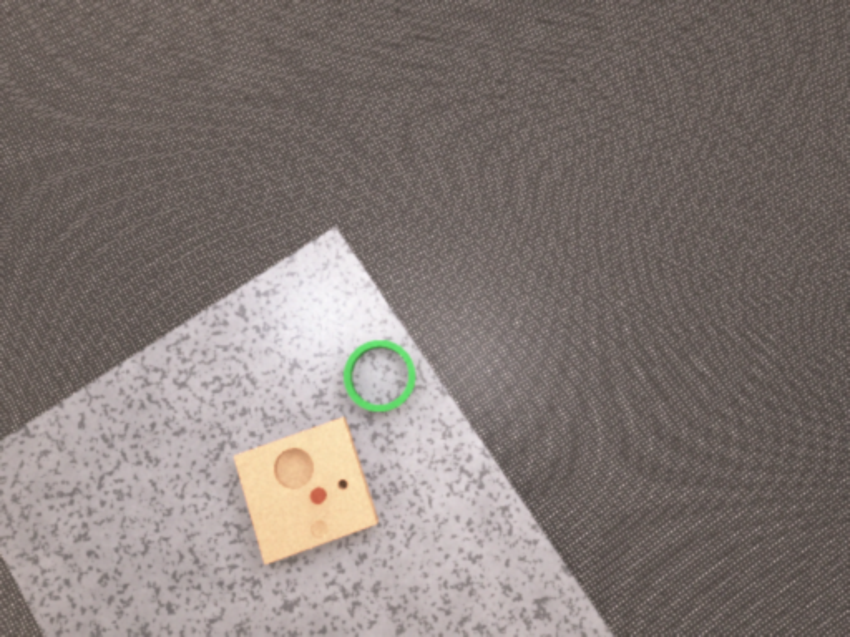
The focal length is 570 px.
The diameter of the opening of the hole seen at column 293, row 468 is 5 centimetres.
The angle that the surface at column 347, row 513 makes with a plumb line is 90 deg.
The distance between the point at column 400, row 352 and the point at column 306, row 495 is 21 centimetres.
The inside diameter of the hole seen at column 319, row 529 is 2 centimetres.
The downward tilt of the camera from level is 80 deg.
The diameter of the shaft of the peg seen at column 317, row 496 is 2 centimetres.
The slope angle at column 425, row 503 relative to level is 0 deg.
